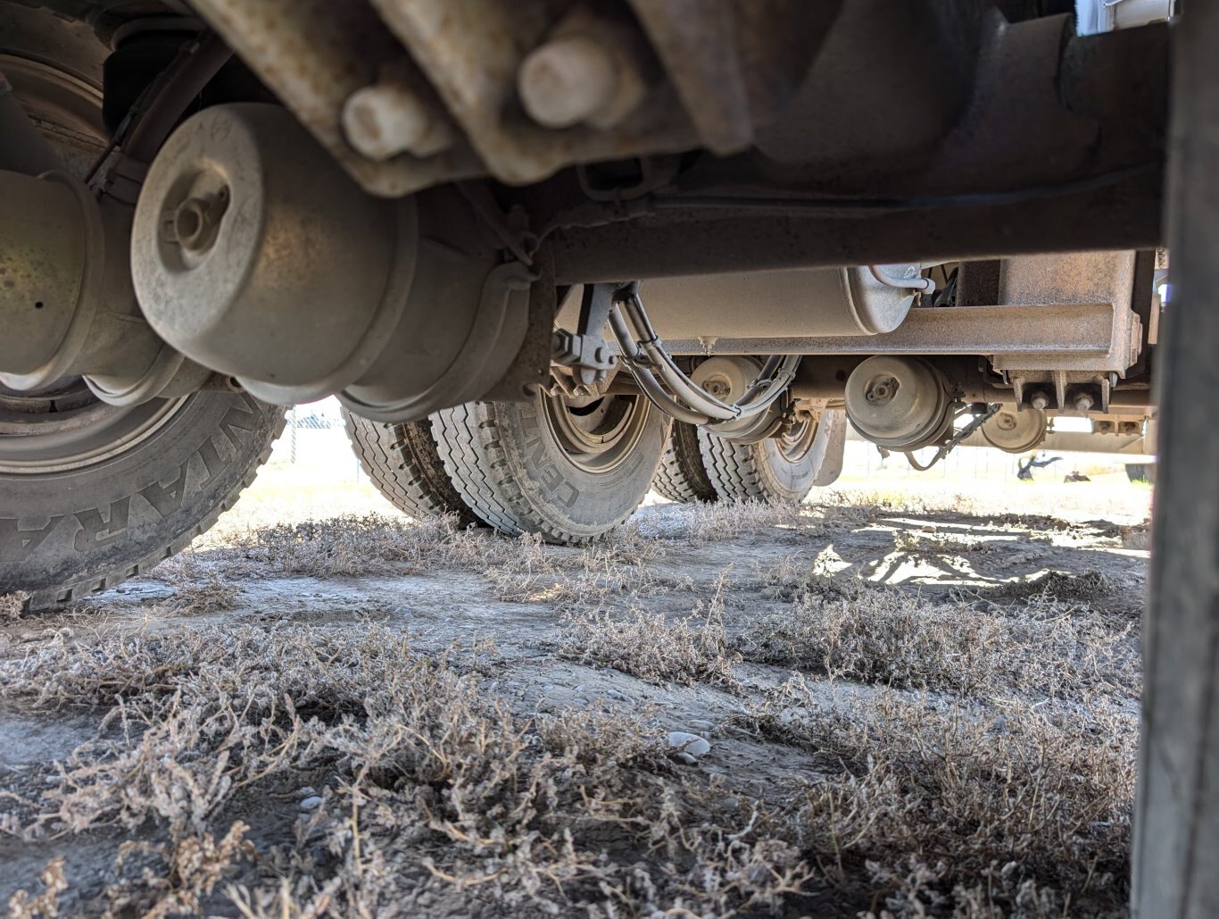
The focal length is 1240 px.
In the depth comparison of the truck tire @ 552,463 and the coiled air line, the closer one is the coiled air line.
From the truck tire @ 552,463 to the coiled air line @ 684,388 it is 1.23 m.
